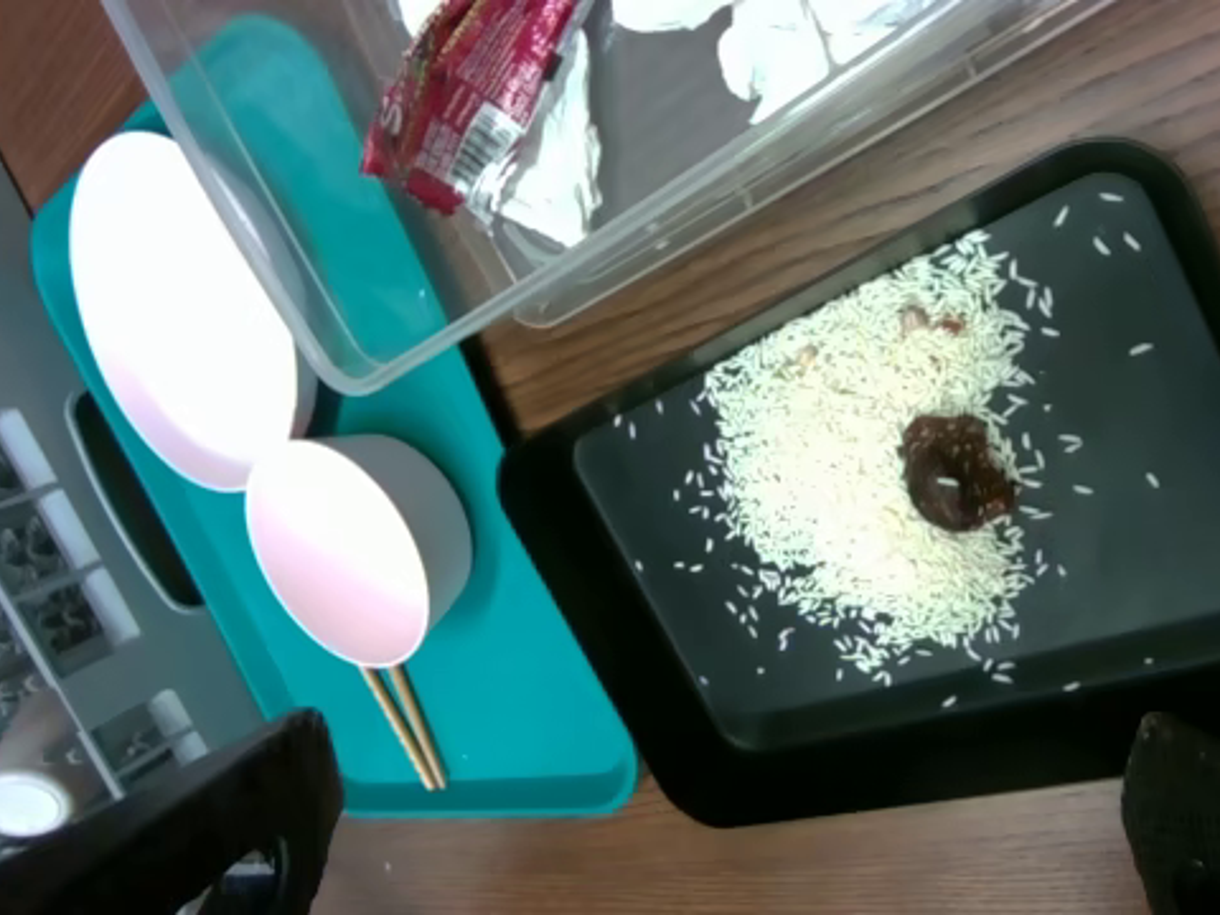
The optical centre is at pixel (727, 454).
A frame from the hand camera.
What is the position of the small white cup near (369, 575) expressed in the camera frame? Axes: x right, y down, z forward. Answer in cm.
(-18.4, 6.3, 42.4)
